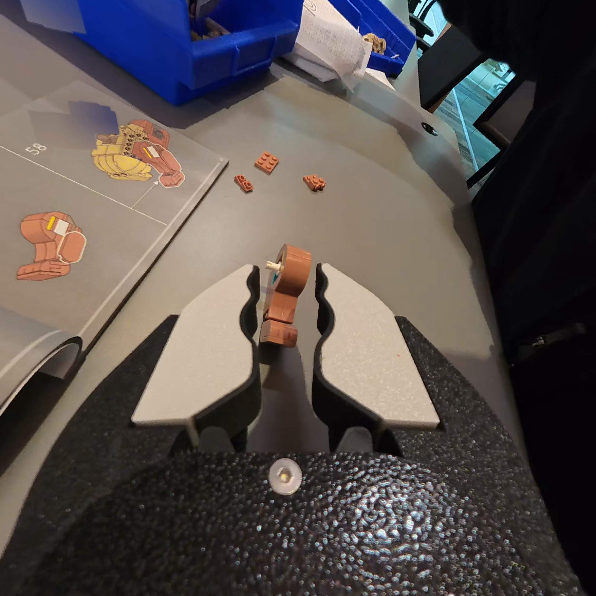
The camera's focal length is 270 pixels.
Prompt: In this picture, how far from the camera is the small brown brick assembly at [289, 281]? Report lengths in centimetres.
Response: Relative to the camera, the small brown brick assembly at [289, 281] sits at a depth of 16.1 cm.

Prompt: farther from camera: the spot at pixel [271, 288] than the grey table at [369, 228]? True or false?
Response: False

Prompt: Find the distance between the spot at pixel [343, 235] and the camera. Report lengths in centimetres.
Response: Seen from the camera, the spot at pixel [343, 235] lies at a depth of 25.0 cm.

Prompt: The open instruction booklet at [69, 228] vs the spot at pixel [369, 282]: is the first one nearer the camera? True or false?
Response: True

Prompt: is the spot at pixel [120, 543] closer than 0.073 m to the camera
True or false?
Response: True

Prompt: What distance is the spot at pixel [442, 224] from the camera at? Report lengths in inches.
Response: The spot at pixel [442, 224] sits 13.1 in from the camera.

